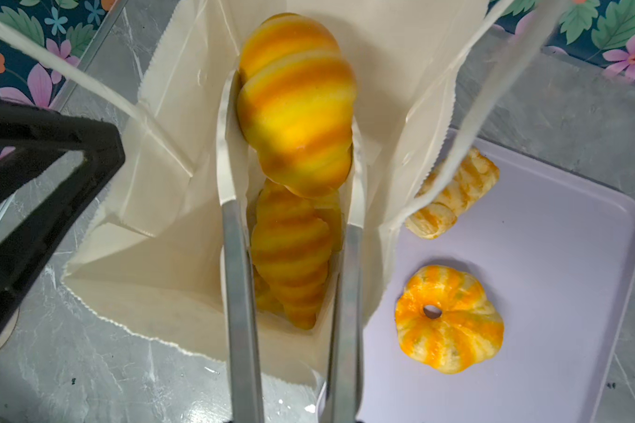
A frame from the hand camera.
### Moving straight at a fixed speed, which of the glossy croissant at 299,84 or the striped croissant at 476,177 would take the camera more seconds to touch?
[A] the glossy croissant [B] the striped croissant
[B] the striped croissant

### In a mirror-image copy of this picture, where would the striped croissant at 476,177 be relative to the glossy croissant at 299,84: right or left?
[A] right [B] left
[B] left

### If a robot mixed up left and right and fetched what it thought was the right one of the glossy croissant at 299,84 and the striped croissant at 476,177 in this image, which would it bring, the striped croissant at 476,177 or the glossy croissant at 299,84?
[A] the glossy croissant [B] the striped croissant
[A] the glossy croissant

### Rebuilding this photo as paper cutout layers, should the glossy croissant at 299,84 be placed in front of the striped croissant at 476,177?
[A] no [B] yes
[B] yes

